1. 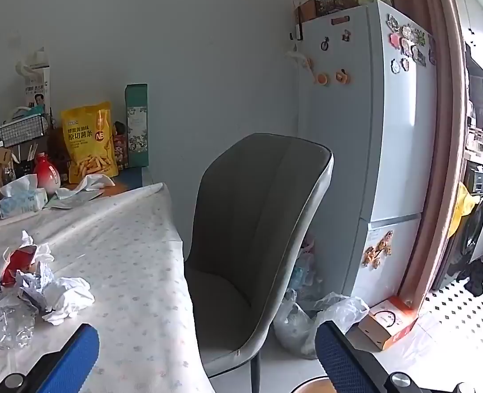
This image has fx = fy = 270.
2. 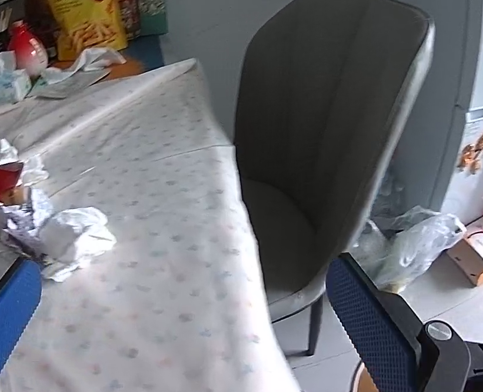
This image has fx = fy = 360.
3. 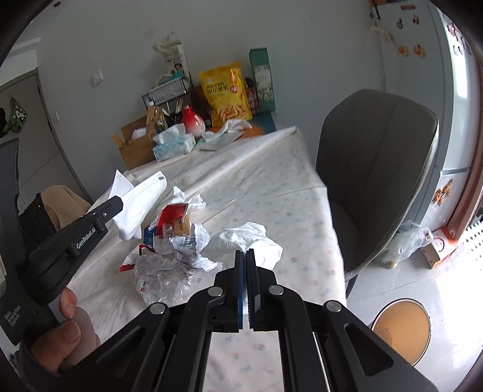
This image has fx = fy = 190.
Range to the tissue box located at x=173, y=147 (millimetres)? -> 601 mm
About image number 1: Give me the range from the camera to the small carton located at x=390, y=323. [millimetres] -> 1059 mm
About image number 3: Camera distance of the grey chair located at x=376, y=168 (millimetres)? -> 467 mm
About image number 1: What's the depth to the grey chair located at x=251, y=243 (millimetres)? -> 757 mm
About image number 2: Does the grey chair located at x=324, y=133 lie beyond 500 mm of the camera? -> Yes
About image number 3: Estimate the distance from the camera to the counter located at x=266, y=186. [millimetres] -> 375 mm
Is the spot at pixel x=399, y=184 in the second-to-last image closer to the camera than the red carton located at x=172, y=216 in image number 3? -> No
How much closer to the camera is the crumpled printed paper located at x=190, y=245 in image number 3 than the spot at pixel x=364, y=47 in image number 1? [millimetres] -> 624 mm
